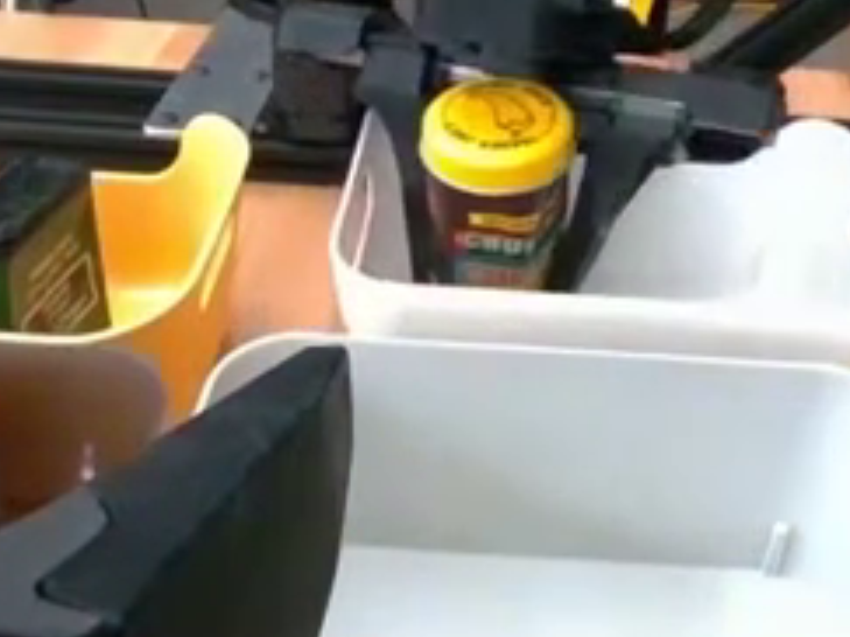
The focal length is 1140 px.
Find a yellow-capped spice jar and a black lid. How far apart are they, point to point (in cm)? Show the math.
Yellow-capped spice jar: at (501, 124), depth: about 35.9 cm
Black lid: at (26, 187), depth: about 37.1 cm
Gap across the image: about 15.8 cm
Depth gap = 37.1 - 35.9 = 1.2 cm
Total distance = sqrt(gap across the image^2 + depth gap^2) = sqrt(15.8^2 + 1.2^2) = 15.8 cm
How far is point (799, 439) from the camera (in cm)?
32.3
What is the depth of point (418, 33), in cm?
36.2
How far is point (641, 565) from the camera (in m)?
0.35
